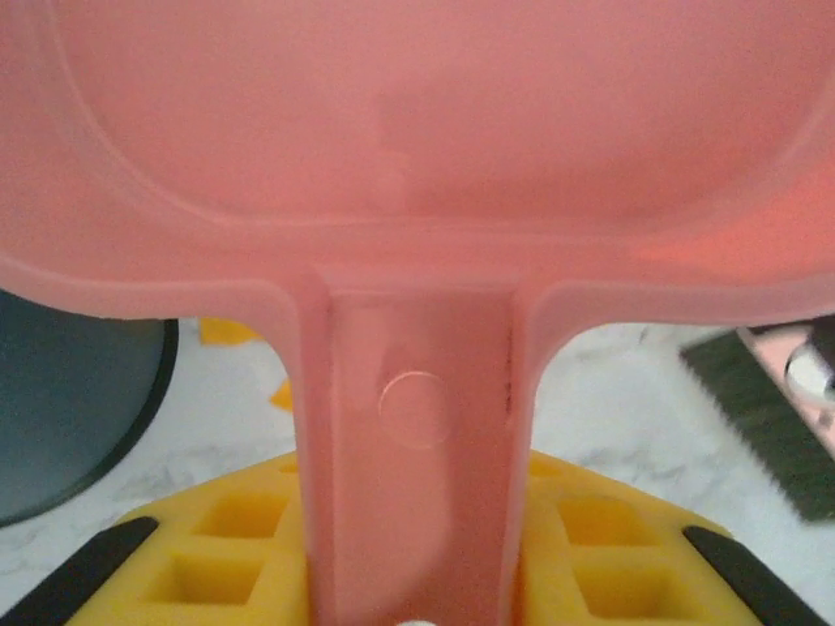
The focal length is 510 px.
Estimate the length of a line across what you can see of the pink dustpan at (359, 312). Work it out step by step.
Physical size ≈ 7.7 cm
Edge pixels: (84, 312), (821, 312)
Size in the image = 821 - 84 = 737 px
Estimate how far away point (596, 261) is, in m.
0.062
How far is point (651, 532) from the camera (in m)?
0.060
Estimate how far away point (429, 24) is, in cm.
7.5
